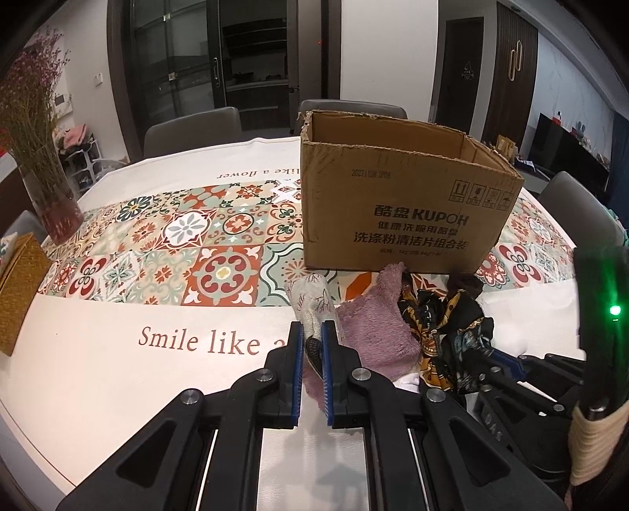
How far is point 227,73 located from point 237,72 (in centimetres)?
16.8

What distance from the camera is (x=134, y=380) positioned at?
182 millimetres

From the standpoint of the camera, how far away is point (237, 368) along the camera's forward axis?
0.668 ft

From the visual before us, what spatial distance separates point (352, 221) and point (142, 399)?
0.277 metres

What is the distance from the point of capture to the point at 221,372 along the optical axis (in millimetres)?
201

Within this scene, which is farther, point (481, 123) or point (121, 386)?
point (481, 123)

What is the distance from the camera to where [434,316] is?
0.202m

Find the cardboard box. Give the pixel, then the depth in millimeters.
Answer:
(401,208), 211 millimeters

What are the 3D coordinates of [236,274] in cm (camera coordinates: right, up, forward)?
(-9.1, -0.8, 28.4)

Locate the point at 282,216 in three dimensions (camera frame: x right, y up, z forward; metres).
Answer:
(-0.045, 0.078, 0.363)

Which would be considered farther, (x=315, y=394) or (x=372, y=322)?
(x=372, y=322)

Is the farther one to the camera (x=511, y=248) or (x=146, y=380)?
(x=511, y=248)

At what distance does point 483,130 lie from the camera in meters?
1.828

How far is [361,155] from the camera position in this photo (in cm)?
17.6

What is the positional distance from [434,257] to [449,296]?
1.93 inches

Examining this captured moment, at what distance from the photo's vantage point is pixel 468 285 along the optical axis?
0.806 feet

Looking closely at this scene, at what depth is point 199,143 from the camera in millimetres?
660

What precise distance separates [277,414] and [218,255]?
274mm

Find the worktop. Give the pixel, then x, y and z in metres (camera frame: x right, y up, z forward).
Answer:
(118, 373), at (-0.213, -0.117, 0.184)

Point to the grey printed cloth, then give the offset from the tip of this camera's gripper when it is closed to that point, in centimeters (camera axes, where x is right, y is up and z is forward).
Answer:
(313, 302), offset (0.1, 1.6, -0.3)
